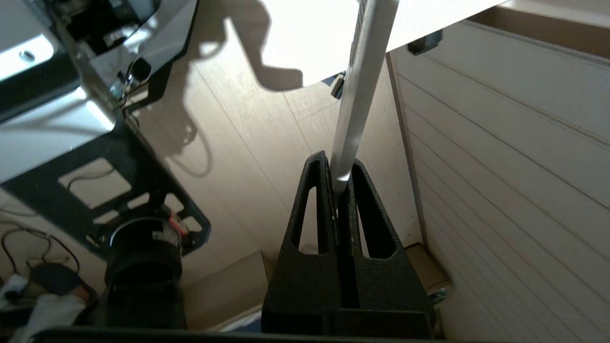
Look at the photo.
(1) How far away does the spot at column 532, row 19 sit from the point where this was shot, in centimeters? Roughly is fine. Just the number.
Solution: 21
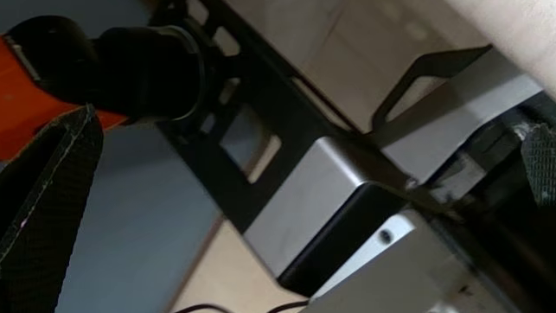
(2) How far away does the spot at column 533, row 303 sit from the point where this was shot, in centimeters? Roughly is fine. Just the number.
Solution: 41
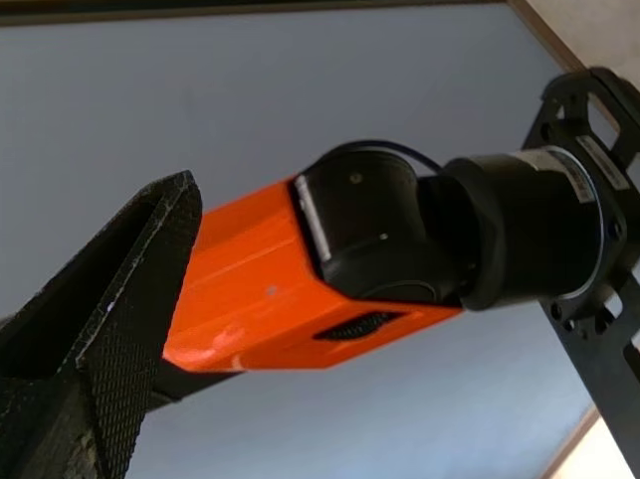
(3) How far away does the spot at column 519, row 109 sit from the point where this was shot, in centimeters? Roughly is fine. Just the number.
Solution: 114
